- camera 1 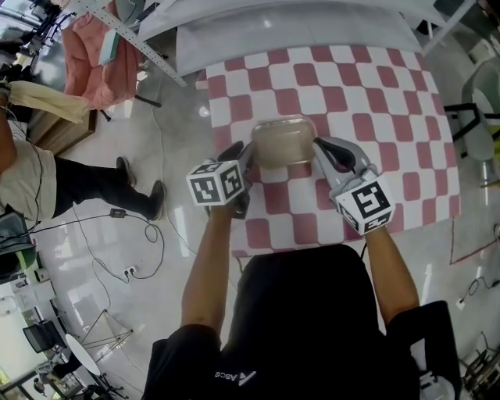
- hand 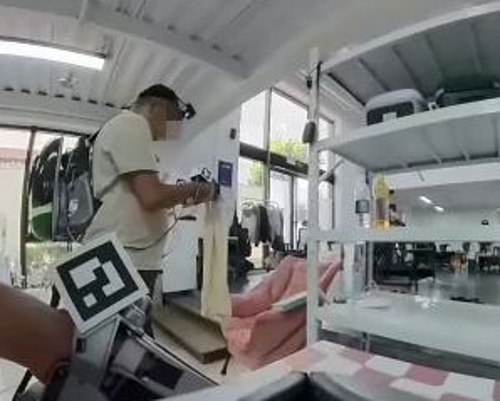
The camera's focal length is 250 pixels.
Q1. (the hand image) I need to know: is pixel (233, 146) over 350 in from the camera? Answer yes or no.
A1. no

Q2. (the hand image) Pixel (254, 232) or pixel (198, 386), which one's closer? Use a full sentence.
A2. Measured from the camera, the closer of pixel (198, 386) and pixel (254, 232) is pixel (198, 386).

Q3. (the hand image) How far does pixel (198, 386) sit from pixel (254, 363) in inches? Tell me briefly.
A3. Straight-line distance, pixel (254, 363) to pixel (198, 386): 57.6 in.

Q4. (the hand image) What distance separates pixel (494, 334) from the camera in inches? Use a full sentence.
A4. The range from the camera to pixel (494, 334) is 22.3 in.

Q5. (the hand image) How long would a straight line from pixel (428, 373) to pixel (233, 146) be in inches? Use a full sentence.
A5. The 3D distance between pixel (428, 373) and pixel (233, 146) comes to 200.7 in.

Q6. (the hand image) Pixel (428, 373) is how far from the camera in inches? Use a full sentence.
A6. Pixel (428, 373) sits 10.9 in from the camera.

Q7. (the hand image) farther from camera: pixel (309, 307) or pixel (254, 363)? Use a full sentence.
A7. Of pixel (309, 307) and pixel (254, 363), the one sitting further away is pixel (254, 363).

